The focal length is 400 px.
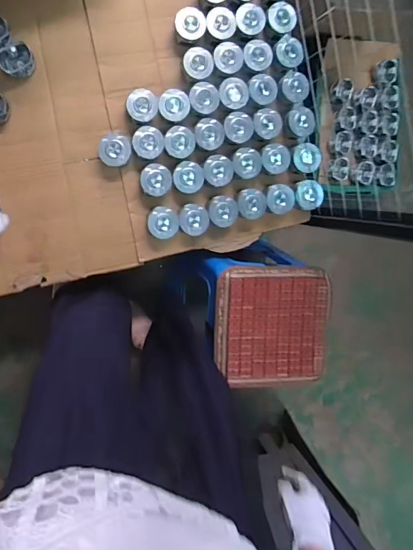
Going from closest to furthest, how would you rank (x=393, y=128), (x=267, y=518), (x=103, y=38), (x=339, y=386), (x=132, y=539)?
(x=132, y=539) → (x=267, y=518) → (x=103, y=38) → (x=393, y=128) → (x=339, y=386)

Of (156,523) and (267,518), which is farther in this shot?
(267,518)

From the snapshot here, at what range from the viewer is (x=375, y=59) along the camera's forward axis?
1.317 meters

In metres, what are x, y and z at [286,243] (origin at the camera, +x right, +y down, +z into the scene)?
(0.288, -0.130, 1.519)

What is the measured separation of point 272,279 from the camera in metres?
0.971

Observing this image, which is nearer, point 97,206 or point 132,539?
point 132,539

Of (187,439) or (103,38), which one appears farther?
(103,38)

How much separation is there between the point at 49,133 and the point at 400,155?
1.079 meters

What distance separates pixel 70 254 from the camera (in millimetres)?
934

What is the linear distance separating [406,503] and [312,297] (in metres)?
1.080

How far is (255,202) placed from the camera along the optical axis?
966 millimetres

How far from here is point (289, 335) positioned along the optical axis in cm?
101.6

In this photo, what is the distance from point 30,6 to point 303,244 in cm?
112.5

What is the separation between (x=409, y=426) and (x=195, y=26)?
151.7 cm

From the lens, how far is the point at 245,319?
3.221 ft

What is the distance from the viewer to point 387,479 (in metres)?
1.683

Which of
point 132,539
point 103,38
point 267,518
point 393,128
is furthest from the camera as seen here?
point 393,128

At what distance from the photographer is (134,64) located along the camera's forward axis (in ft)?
2.834

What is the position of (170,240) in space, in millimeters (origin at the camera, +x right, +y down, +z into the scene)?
(-90, -90, 970)

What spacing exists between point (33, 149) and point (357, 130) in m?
1.029

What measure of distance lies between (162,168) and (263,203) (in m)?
0.266

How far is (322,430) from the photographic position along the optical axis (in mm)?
1575

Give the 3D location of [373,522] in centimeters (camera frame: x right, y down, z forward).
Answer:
(51.5, 76.1, 150.5)
